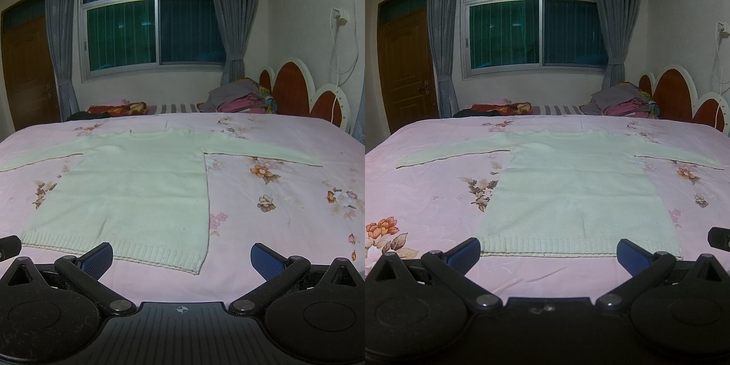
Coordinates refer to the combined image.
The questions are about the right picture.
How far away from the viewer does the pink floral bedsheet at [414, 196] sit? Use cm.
37.2cm
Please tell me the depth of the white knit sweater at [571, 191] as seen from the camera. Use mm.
406mm
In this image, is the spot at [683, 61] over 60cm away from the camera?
yes
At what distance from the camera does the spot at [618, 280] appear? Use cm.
24.0cm
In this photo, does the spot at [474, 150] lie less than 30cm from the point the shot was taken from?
no
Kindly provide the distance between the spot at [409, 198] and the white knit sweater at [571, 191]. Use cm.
33.8cm
